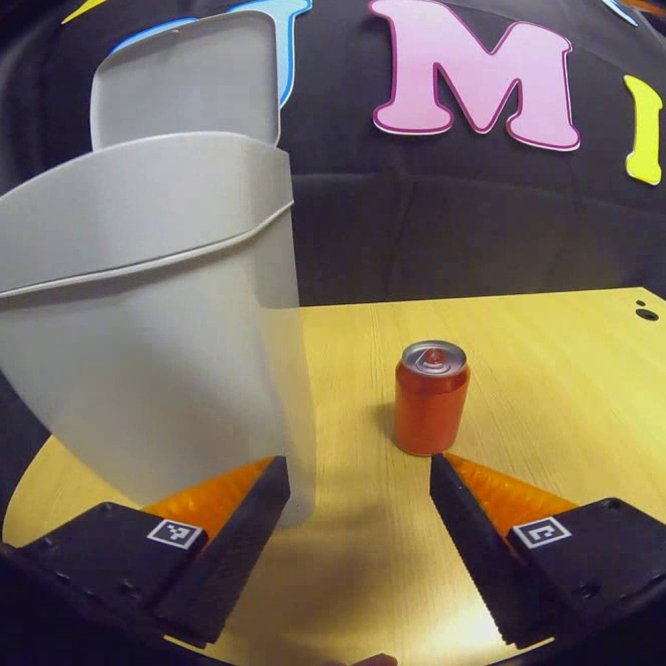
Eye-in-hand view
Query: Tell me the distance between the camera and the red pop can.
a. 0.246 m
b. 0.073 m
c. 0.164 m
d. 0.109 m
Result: a. 0.246 m
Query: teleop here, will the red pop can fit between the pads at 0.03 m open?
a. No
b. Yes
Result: a. No
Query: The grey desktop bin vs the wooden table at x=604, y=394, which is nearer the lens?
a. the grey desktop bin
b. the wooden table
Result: a. the grey desktop bin
